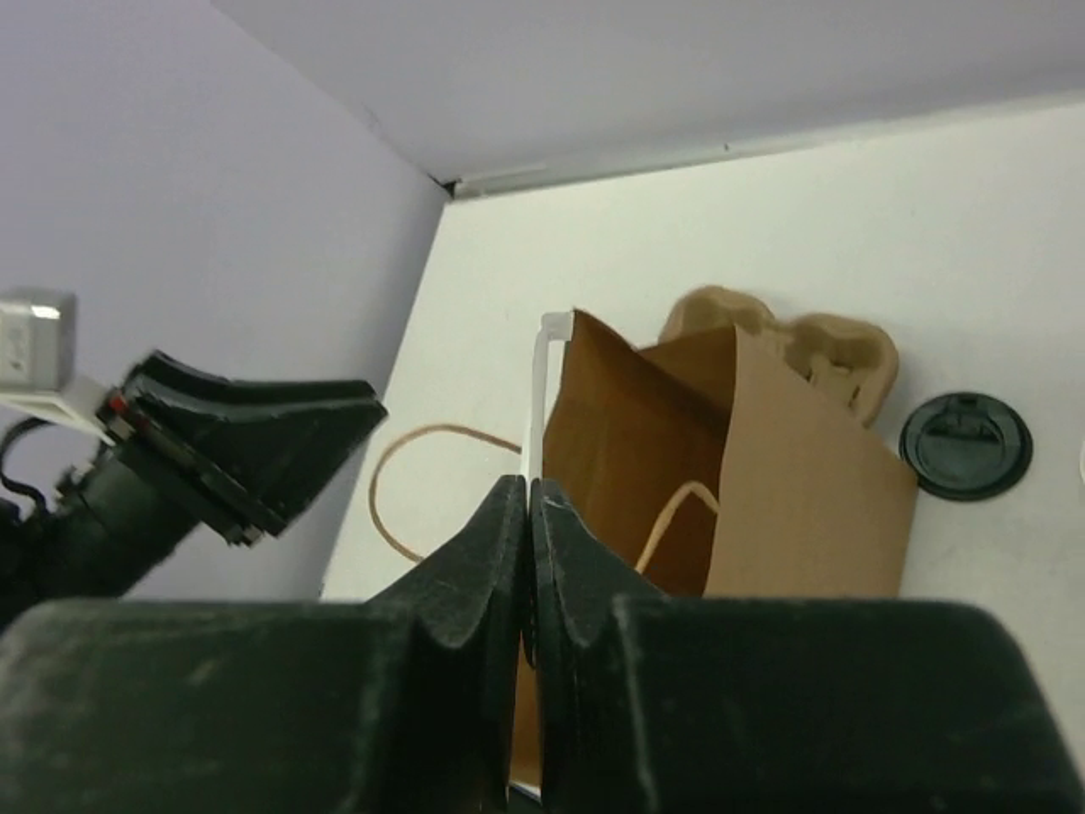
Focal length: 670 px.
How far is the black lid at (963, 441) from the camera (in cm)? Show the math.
True size ≈ 8.5 cm
Edge pixels: (936, 398), (997, 494)
Apparent size = √((997 - 936)² + (494 - 398)²) = 114 px
Distance = focal length × true size / apparent size = 670 × 8.5 / 114 = 50.0 cm
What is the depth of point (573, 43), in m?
0.71
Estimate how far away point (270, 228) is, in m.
0.87
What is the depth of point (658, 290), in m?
0.75
